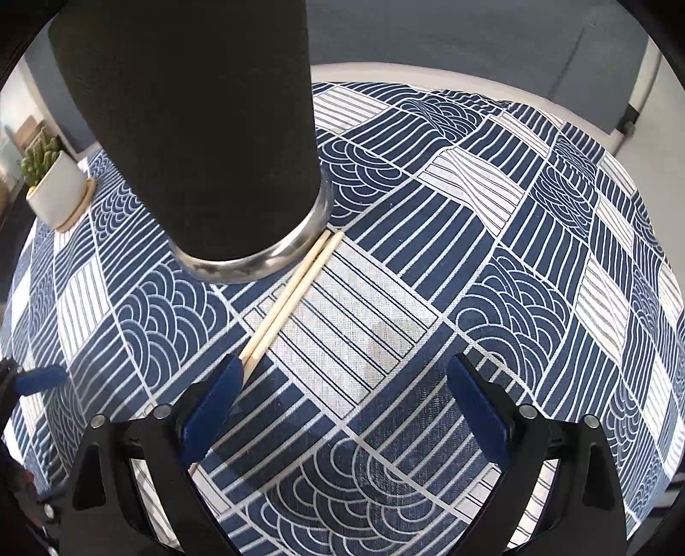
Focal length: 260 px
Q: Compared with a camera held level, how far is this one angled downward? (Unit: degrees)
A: 64 degrees
